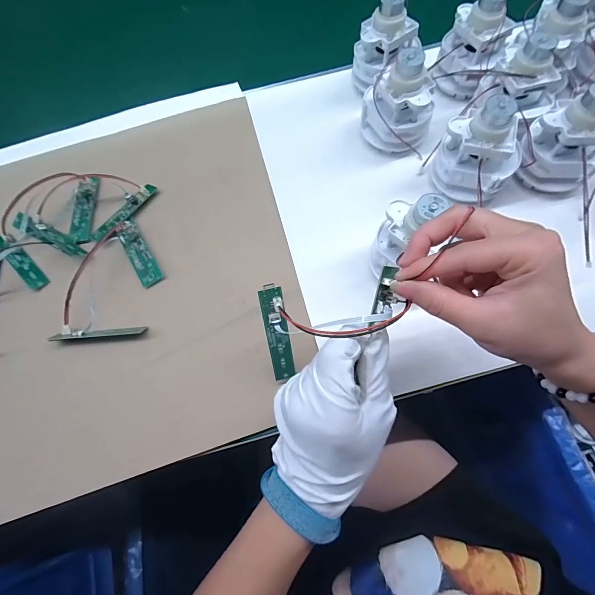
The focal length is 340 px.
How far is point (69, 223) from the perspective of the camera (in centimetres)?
35.8

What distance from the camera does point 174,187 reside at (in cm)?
37.5

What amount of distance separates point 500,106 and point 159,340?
0.349 m

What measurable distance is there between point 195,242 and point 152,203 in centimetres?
7.2

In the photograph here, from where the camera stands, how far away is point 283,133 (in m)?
0.388

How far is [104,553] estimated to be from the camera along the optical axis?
0.400m

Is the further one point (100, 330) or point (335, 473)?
point (100, 330)

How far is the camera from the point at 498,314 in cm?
17.6

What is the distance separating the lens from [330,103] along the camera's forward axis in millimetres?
400

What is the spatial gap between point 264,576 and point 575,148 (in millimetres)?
418

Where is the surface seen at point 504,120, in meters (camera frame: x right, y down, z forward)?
(0.167, -0.143, 0.275)

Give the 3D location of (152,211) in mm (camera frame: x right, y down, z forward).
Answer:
(-153, -91, 360)

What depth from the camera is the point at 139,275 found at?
329mm

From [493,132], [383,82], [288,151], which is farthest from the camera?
[288,151]

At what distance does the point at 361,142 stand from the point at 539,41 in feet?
0.548

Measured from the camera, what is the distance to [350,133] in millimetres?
376

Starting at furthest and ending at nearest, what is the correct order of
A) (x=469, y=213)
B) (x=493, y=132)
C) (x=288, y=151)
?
(x=288, y=151) > (x=493, y=132) > (x=469, y=213)

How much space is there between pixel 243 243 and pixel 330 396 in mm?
205

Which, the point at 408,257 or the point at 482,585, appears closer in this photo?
the point at 408,257

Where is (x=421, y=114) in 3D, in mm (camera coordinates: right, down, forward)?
(122, -181, 336)

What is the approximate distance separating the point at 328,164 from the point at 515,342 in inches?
10.61

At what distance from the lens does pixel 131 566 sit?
39.3 centimetres

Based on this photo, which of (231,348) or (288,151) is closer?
(231,348)
